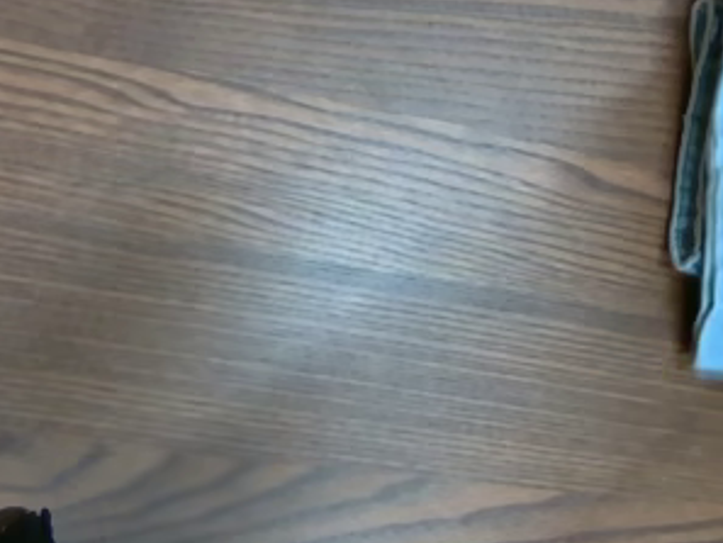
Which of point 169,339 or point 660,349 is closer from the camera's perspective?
point 169,339

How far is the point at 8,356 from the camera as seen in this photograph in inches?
13.45

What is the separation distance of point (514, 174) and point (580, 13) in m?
0.088

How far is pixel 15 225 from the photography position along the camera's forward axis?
13.49 inches

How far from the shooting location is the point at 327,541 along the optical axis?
359 mm

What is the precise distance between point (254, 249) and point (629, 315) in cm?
18.4

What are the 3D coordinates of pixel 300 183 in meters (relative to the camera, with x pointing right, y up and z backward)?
(-0.026, 0.039, -0.360)

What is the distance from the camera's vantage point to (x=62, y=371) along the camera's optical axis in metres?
0.344

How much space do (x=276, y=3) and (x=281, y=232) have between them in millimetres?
103

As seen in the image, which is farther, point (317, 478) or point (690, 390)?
point (690, 390)

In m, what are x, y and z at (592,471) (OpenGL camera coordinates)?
(0.114, -0.098, -0.378)

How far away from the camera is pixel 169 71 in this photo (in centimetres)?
35.3

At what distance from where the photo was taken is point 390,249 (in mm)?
365

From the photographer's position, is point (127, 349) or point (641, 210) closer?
point (127, 349)

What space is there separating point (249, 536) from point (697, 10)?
13.12 inches

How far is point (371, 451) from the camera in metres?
0.362

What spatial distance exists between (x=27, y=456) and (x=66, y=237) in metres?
0.093

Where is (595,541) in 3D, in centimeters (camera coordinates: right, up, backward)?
(11.5, -13.2, -37.8)

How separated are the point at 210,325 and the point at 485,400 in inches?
5.16

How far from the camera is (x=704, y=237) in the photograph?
1.214 ft

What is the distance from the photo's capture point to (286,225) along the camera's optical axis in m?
0.359
